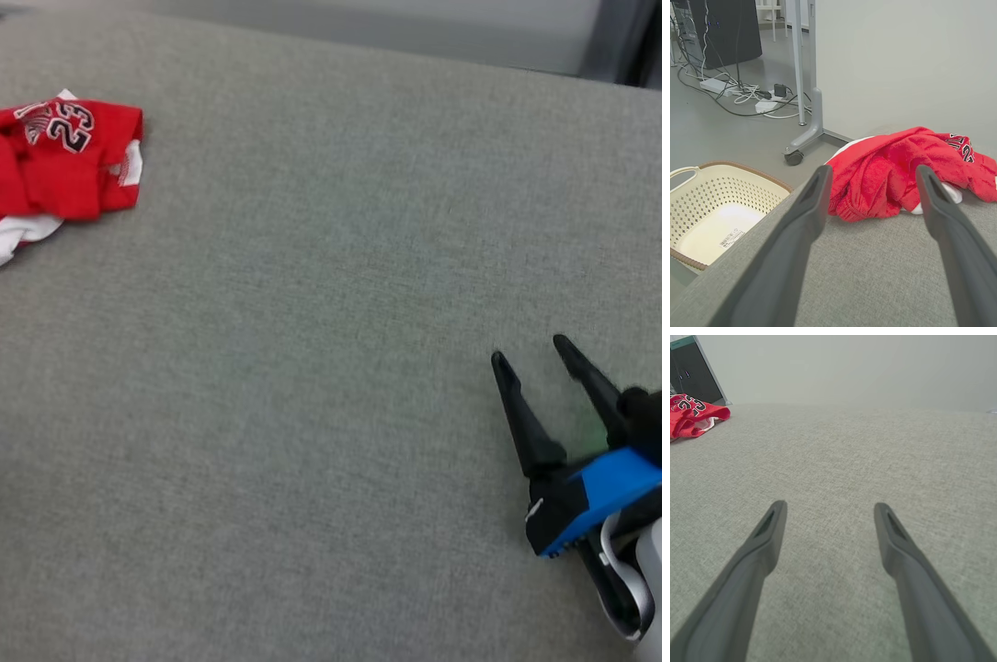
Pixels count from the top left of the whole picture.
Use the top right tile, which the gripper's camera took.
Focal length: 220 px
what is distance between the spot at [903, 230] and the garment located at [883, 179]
5.8 cm or so.
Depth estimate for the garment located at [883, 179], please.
Somewhere near 21.4 cm.
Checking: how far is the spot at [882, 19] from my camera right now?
Close to 62.0 cm.
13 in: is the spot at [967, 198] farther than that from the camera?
No
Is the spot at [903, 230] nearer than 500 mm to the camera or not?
Yes
